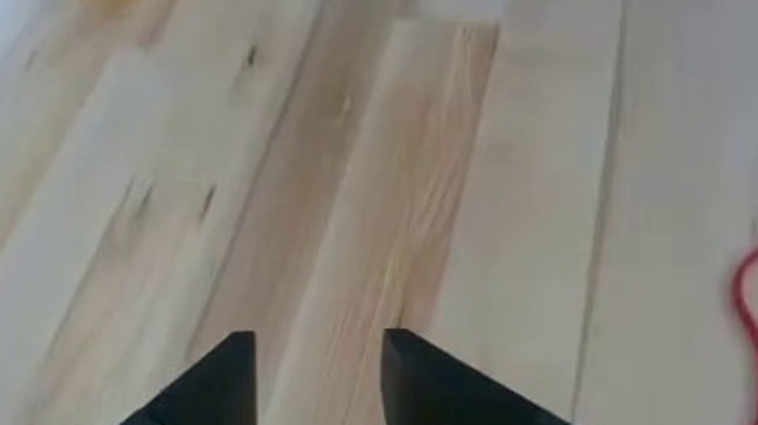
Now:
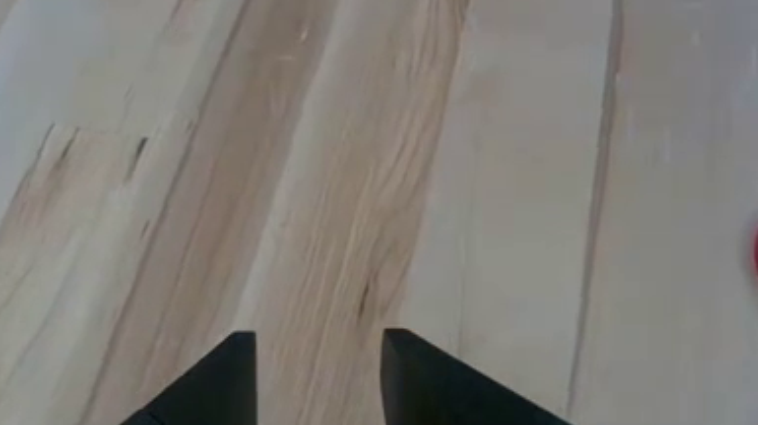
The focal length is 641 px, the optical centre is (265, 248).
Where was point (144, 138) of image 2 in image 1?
[214, 186]
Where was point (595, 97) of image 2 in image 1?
[598, 156]
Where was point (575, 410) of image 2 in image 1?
[577, 417]
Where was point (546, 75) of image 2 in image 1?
[555, 137]
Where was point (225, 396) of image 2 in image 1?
on the gripper
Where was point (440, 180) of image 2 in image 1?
[463, 225]
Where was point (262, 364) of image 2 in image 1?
[313, 378]
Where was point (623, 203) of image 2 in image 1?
[619, 247]
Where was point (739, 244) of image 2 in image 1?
[718, 285]
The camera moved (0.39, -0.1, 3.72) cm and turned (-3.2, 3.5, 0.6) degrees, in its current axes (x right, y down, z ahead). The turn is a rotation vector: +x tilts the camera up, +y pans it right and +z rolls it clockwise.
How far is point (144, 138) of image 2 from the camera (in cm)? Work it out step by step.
Match in image 1: (214, 186)
Lens distortion: small
With the camera's turn undone = (214, 186) rotated by (3.2, -3.5, -0.6) degrees = (173, 150)
Disparity in x = 173 - 144 = 29 px
Pixels from centre = 173 - 265 = -92 px
Depth = (focal length · move right - pixels from centre · move ahead) / disparity = (641 · 0.39 - (-92) · 3.72) / 29 = (249.99 - (-342.24)) / 29 = 592.23 / 29 = 20.4 cm
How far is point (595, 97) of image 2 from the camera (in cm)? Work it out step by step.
Match in image 1: (598, 156)
Lens distortion: small
With the camera's turn undone = (598, 156) rotated by (3.2, -3.5, -0.6) degrees = (552, 119)
Disparity in x = 552 - 595 = -43 px
Pixels from centre = 552 - 265 = 287 px
Depth = (focal length · move right - pixels from centre · move ahead) / disparity = (641 · 0.39 - 287 · 3.72) / (-43) = (249.99 - 1067.64) / (-43) = -817.65 / (-43) = 19.0 cm
